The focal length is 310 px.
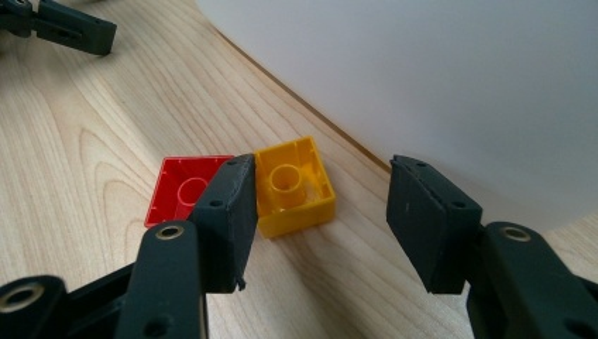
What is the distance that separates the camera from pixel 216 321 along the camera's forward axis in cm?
11.8

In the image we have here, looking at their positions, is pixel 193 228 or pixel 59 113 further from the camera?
pixel 59 113

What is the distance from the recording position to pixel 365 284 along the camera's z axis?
11.9 cm

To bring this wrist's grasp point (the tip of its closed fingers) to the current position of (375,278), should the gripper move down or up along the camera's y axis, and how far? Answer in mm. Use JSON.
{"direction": "down", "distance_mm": 34}

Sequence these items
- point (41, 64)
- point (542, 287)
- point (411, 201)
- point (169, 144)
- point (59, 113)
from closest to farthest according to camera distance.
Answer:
point (542, 287) → point (411, 201) → point (169, 144) → point (59, 113) → point (41, 64)

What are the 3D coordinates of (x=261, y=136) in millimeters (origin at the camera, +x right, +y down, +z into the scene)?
(-19, -18, 162)

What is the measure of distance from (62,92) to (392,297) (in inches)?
9.01

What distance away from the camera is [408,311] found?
0.113 meters

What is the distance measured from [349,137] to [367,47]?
0.213 feet

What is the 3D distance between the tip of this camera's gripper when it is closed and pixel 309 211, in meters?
0.009

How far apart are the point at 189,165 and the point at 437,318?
4.34 inches

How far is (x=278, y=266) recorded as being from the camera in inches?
4.96

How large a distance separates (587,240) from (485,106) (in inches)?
3.60

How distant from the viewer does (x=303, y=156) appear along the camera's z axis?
131 millimetres

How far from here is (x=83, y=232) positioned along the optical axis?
0.471ft

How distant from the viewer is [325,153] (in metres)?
0.152

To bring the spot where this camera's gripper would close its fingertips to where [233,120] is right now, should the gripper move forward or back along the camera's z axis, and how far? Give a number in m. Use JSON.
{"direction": "forward", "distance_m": 0.058}

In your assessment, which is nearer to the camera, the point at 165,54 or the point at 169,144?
the point at 169,144

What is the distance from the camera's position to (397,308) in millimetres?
113

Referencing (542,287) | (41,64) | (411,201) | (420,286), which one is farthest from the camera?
(41,64)

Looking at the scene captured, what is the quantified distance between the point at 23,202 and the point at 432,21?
0.651 ft

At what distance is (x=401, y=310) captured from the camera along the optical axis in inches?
4.45

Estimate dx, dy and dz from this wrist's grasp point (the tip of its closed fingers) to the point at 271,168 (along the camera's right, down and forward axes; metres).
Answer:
(-0.020, -0.009, 0.019)

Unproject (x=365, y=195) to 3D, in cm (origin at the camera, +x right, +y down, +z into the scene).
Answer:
(3.1, 1.1, 13.8)

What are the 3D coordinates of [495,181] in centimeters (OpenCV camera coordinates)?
(5.8, 0.3, 9.0)

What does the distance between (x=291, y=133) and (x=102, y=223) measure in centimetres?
10.2

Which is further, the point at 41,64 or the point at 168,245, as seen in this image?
the point at 41,64
